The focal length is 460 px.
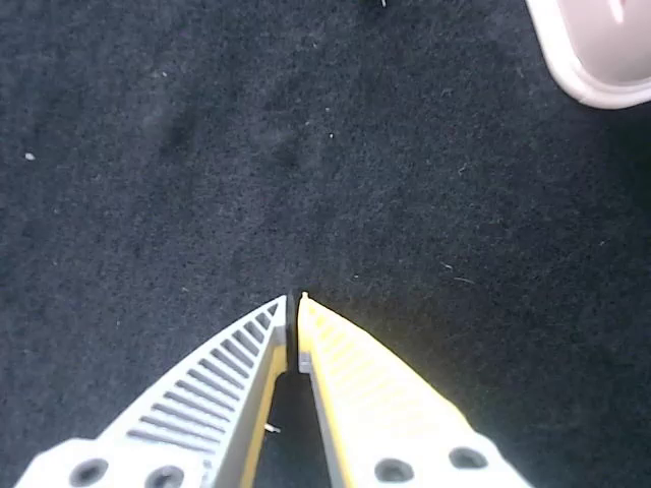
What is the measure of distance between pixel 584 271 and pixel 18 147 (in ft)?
0.55

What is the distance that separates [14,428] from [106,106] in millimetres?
103

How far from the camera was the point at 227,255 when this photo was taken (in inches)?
5.19

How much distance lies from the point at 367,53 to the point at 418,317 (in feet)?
0.24

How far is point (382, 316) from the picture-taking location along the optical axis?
0.420 feet

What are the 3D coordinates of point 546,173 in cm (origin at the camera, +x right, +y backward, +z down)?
(6.1, -12.3, -1.7)

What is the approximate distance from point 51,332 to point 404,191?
0.361 feet

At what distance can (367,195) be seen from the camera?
128 mm

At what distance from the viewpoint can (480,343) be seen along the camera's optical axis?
0.415 feet

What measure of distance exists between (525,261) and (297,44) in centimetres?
8.6

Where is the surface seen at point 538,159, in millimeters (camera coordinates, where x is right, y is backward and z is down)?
(59, -123, -21)

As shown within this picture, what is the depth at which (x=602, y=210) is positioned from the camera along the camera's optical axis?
0.12 metres

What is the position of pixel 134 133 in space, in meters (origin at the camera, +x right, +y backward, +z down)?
(-0.053, -0.136, -0.031)

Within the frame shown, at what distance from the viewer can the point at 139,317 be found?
134mm

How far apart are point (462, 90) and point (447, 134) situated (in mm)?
12

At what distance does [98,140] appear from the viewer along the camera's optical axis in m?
0.14

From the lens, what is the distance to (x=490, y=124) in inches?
4.90

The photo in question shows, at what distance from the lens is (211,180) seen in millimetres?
133
